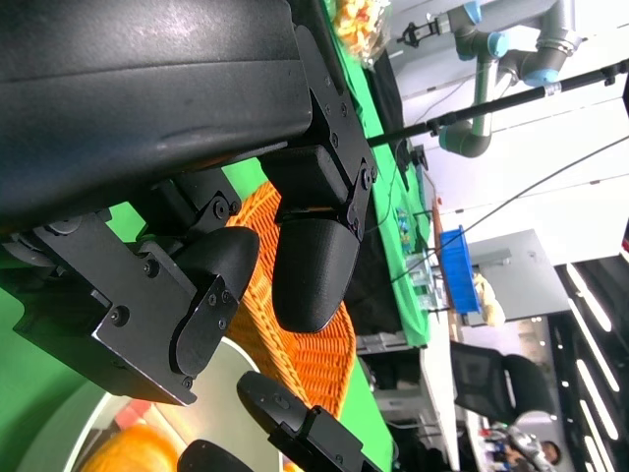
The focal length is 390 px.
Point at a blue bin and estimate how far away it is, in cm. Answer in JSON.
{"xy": [455, 255], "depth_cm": 116.9}
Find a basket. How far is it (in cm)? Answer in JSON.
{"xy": [313, 364], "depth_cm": 55.7}
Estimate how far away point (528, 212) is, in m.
2.167
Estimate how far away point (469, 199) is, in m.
2.189
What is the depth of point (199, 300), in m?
0.095
